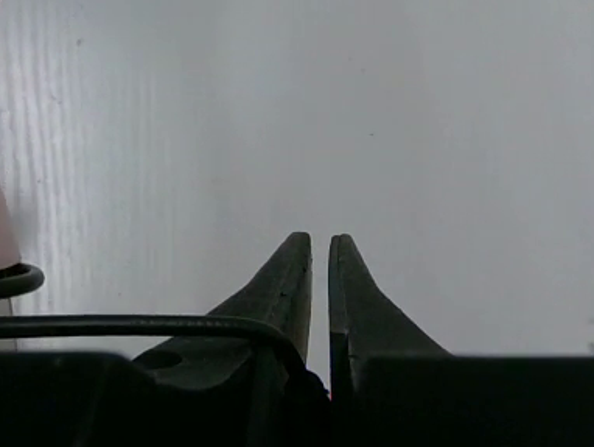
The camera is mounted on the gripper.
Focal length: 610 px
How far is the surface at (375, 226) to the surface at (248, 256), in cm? 6.0
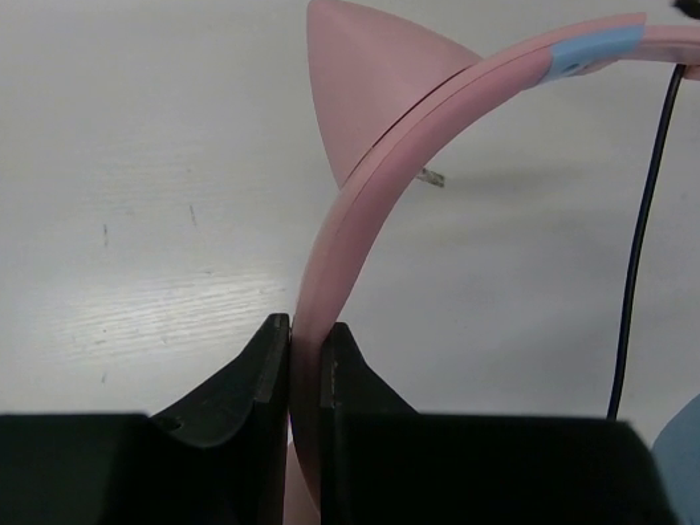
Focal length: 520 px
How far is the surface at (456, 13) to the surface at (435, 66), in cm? 32.0
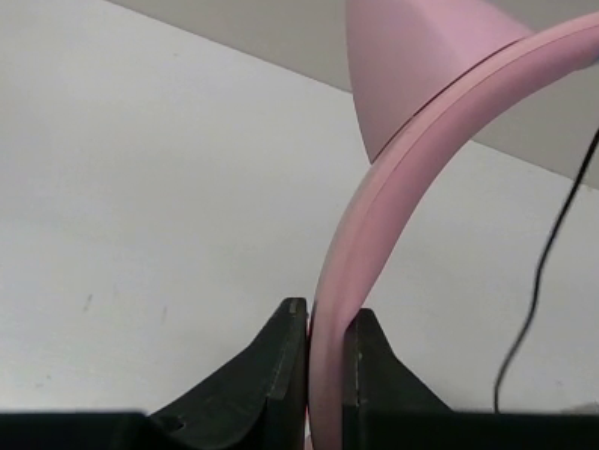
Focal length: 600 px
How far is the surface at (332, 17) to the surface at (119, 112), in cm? 23.6
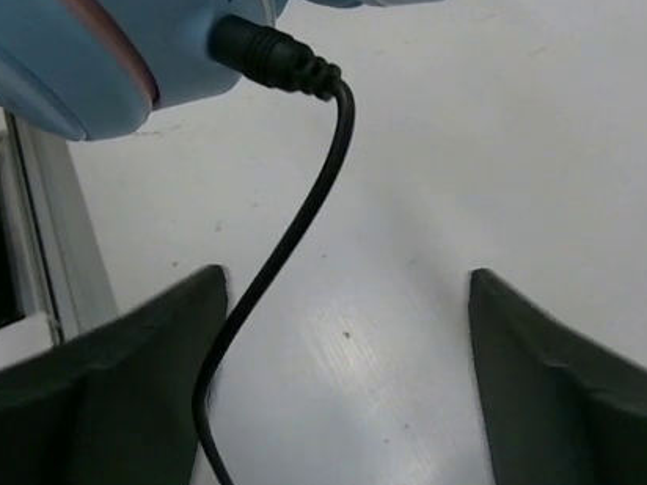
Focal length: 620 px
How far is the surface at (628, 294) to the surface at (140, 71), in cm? 34.2
